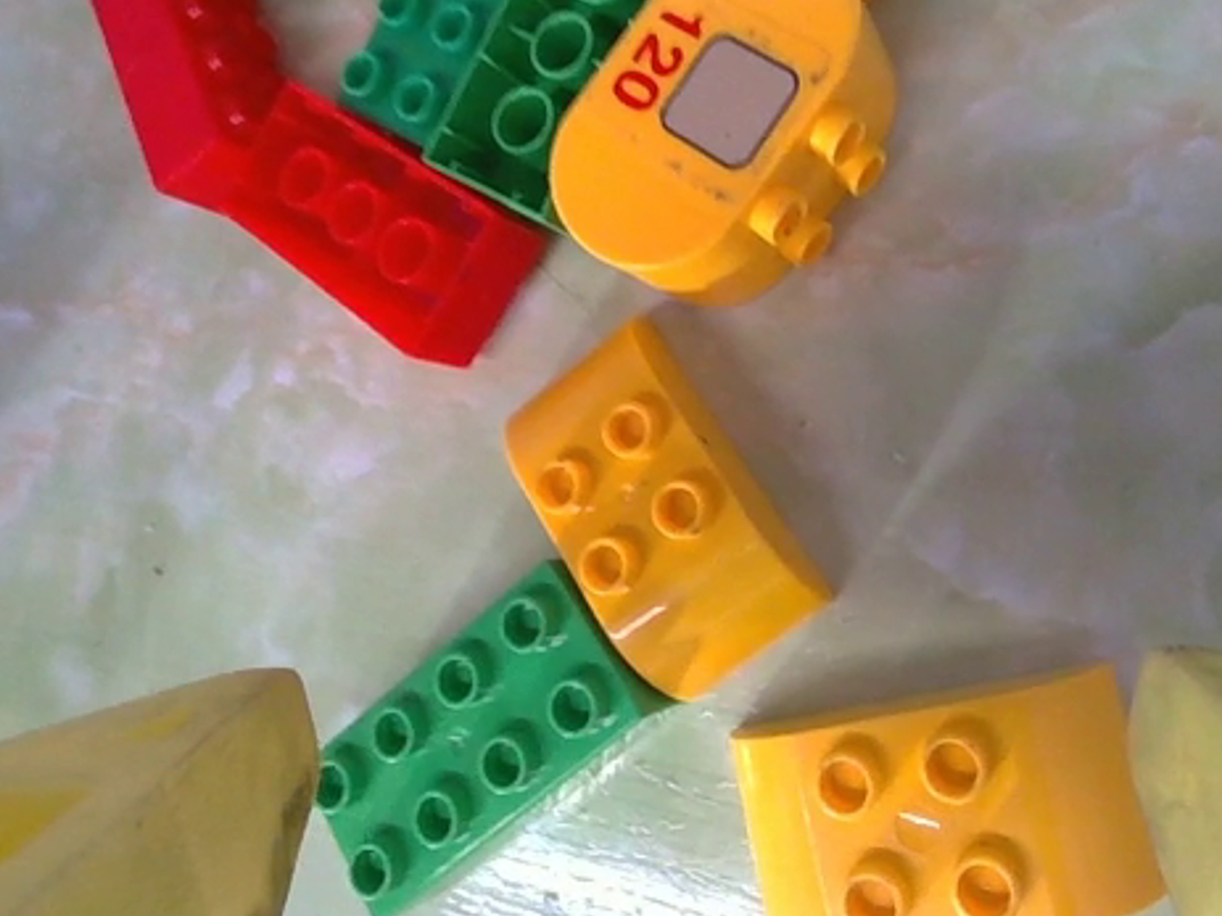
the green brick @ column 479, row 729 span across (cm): 3.1
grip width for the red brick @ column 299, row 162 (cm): 3.3
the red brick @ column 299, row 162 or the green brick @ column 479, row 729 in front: green brick
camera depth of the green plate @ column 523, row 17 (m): 0.204
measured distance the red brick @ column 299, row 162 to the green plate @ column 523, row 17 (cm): 5.6
